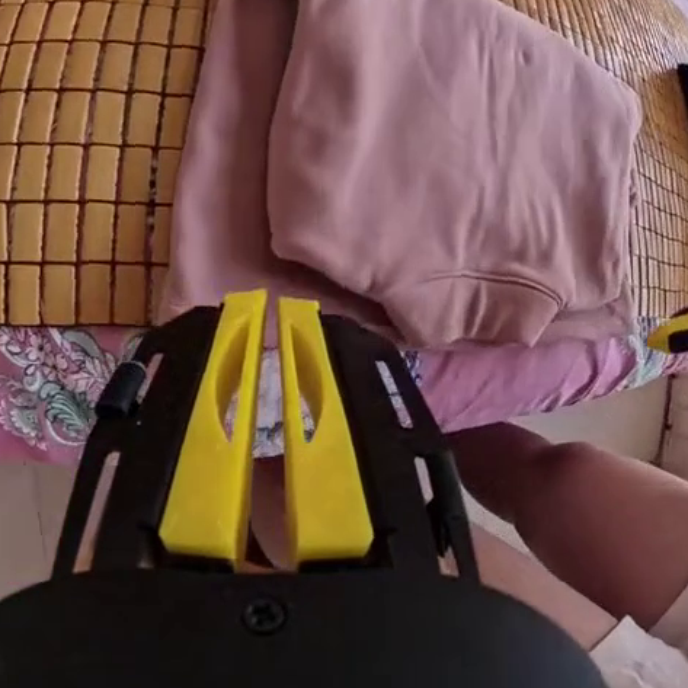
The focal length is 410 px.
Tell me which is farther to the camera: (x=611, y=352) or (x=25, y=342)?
(x=611, y=352)

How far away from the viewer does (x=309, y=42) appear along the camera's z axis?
241 millimetres

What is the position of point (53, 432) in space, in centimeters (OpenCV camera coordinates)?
(-21.1, 7.2, 25.2)

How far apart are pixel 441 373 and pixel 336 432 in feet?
1.013

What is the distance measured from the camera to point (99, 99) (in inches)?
8.91

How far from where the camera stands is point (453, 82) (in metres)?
0.301

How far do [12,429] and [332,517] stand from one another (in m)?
0.297

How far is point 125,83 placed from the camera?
0.761 ft

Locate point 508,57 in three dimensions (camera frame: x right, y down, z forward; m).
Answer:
(0.170, -0.266, 0.322)

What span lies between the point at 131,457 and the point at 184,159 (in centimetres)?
23.9

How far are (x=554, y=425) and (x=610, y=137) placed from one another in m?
1.129

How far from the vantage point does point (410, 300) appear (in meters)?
0.319

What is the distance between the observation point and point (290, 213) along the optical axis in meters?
0.261

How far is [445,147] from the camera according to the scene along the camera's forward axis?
30.7cm

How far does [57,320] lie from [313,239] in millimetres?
187

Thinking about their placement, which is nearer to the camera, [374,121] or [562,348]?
[374,121]

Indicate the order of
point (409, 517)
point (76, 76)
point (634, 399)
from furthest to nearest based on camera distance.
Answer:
point (634, 399)
point (76, 76)
point (409, 517)

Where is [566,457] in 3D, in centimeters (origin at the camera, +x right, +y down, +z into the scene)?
(31.6, 16.4, 53.6)

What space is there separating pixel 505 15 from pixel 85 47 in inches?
15.12

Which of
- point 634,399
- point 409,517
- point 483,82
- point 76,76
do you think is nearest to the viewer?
point 409,517

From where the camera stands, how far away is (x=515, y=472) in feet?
1.939

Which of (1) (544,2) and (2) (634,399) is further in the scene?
(2) (634,399)

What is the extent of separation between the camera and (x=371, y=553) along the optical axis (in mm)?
68
